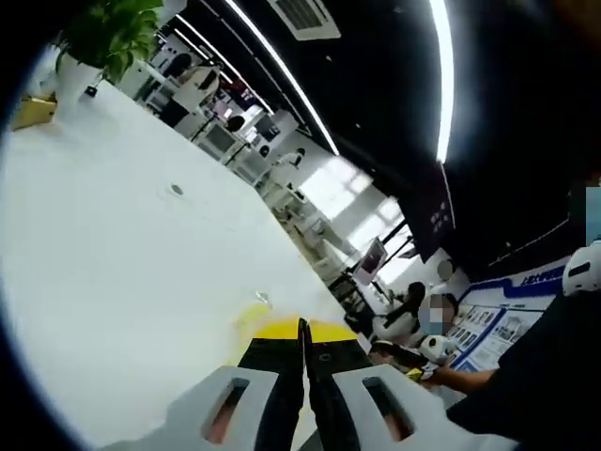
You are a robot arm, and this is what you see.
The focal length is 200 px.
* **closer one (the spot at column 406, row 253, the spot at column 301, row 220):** the spot at column 406, row 253
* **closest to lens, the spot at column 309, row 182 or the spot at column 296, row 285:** the spot at column 296, row 285
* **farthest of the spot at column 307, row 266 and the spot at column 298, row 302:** the spot at column 307, row 266
